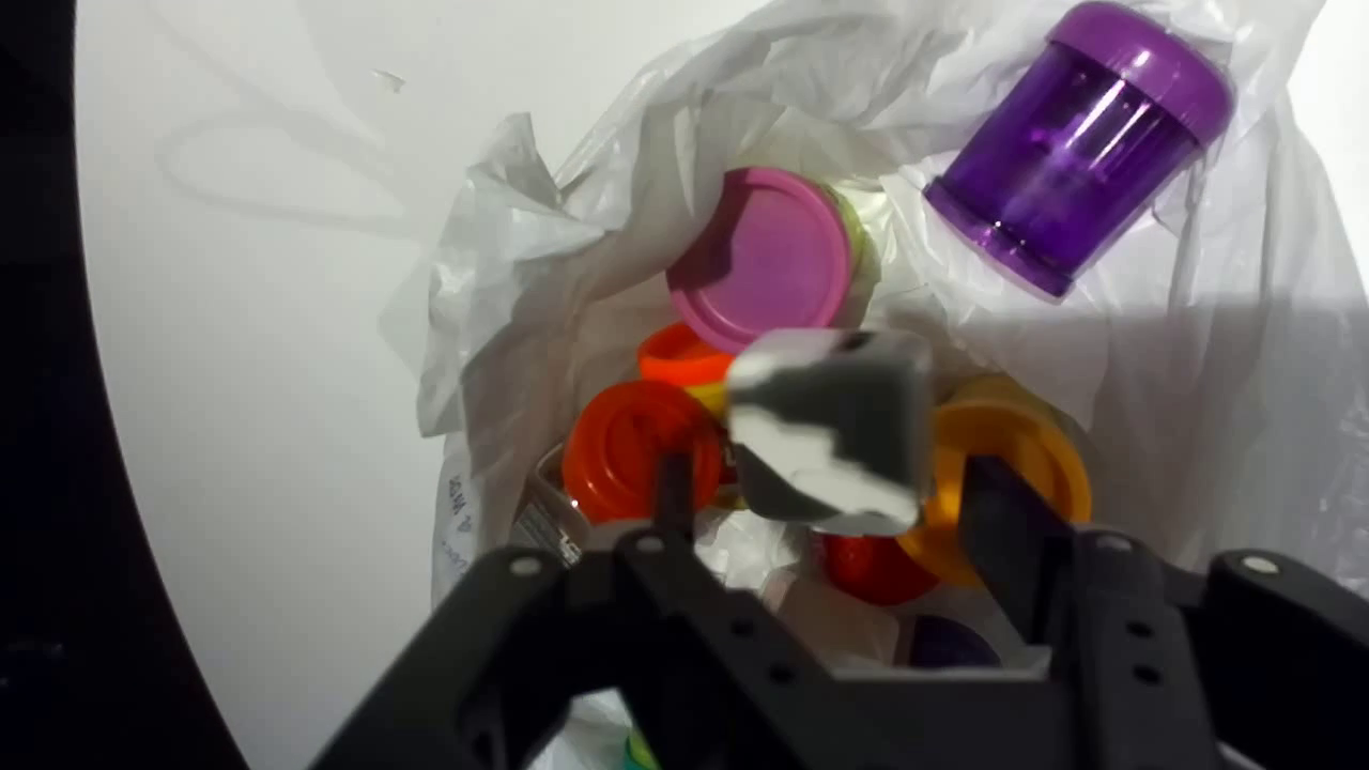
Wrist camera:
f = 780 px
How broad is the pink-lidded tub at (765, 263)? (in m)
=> Just about 0.042 m.
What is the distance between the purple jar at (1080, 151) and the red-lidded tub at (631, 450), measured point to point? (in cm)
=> They're about 13.2 cm apart.
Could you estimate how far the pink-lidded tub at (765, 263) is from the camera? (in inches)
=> Roughly 8.1 in.
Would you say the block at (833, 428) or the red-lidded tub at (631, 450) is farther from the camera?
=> It would be the red-lidded tub.
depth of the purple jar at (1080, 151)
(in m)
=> Around 0.183 m.
